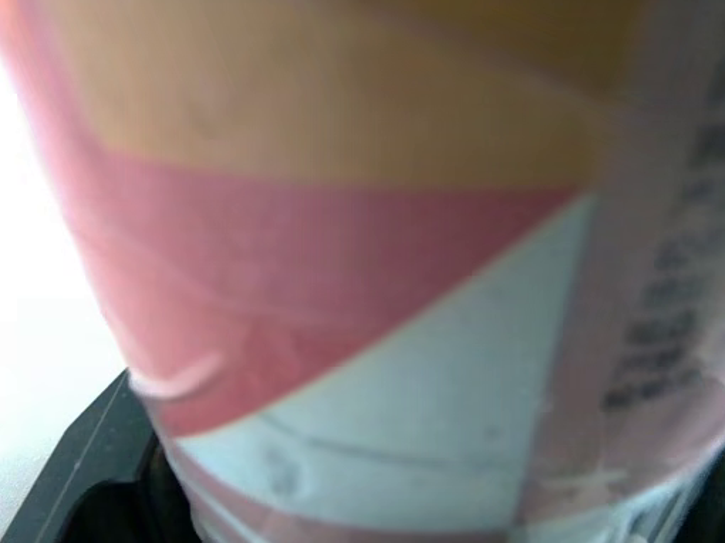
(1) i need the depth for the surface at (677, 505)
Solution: 0.064 meters
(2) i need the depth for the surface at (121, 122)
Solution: 0.051 meters
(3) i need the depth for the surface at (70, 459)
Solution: 0.064 meters
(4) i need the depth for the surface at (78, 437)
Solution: 0.066 meters
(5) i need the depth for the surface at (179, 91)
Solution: 0.047 meters
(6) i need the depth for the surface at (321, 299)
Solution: 0.052 meters
